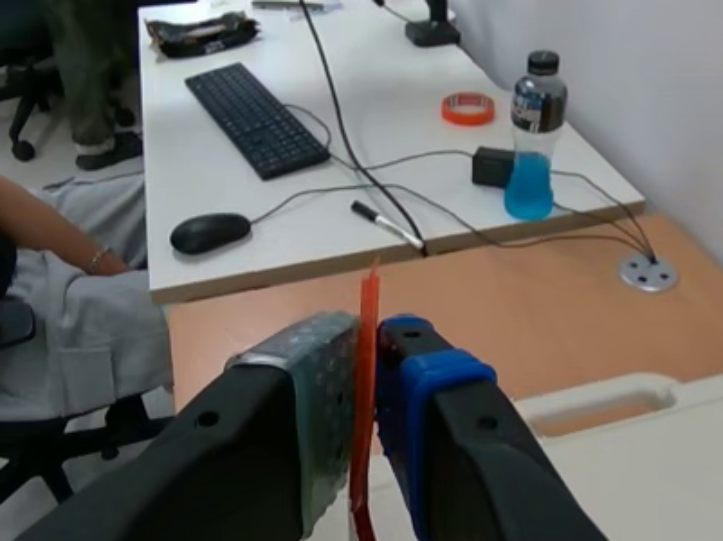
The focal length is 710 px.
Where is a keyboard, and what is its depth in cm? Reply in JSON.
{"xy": [249, 112], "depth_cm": 116.0}
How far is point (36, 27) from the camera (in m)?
2.29
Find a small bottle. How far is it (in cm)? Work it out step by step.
Pixel: (541, 92)
Edges: (523, 219), (546, 51)
Size in the image = sqrt((546 - 523)^2 + (219 - 51)^2) = 170 px
Real size: about 22.3 cm
Distance = focal length * real size / size in the image = 710 * 22.3 / 170 = 93.1 cm
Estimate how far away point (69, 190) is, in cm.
123.8
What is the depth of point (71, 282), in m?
1.06
